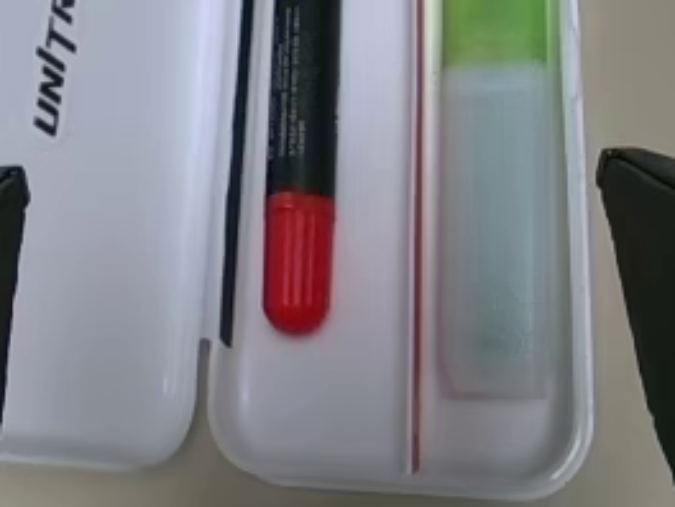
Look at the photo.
measured distance the tray seen at column 497, row 451 to the spot at column 461, row 131: 76 mm
estimated 3D distance, the spot at column 152, row 1 to the spot at column 80, row 103: 38 mm
distance the spot at column 287, row 375 to the spot at column 369, row 101: 72 mm
the spot at column 574, row 426 to the spot at column 31, row 139 dist: 137 mm
the tray seen at column 497, row 451 distance from lens: 235 mm
depth reading for the spot at column 31, row 139: 222 mm
the spot at column 369, row 101 depth estimate: 260 mm
